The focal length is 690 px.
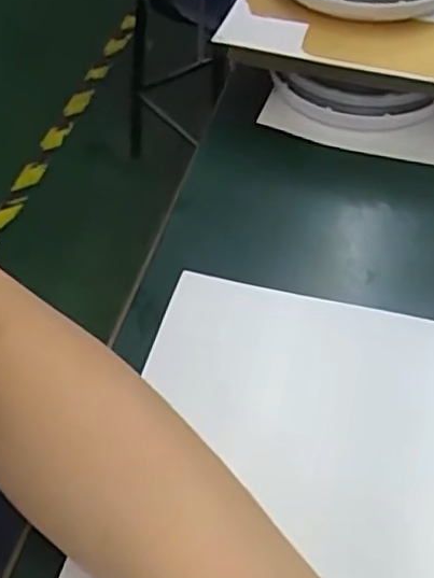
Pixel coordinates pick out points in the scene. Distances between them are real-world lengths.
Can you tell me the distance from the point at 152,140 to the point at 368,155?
1220 mm

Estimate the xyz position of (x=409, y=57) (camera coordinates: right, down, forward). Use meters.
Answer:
(0.119, -0.143, 0.427)

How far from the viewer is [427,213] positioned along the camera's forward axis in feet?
1.437

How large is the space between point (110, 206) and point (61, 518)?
5.378 ft

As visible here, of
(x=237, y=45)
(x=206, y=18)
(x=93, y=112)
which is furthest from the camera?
(x=93, y=112)

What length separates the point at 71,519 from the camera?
0.242 metres

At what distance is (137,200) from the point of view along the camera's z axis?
180.7 cm

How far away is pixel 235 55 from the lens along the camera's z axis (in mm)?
466

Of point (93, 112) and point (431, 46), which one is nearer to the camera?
point (431, 46)

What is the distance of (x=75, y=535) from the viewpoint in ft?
0.795

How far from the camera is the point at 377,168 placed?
1.515 feet

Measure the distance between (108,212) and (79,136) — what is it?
0.207m

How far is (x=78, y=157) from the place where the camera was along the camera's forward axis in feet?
5.989

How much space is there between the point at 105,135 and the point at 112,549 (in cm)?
163.8

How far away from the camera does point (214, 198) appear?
1.431 feet

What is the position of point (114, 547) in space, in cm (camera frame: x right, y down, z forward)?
(-3.4, 8.6, 22.6)

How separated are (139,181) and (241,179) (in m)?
1.364

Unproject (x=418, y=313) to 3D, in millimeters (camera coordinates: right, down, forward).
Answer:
(109, 13, 369)

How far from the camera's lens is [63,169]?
6.098ft

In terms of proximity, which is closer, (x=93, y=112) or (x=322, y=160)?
(x=322, y=160)

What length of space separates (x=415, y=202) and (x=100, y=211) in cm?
149.0

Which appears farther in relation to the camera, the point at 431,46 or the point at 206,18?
the point at 206,18

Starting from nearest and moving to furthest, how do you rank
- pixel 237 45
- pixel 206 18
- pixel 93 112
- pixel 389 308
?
pixel 389 308
pixel 237 45
pixel 206 18
pixel 93 112
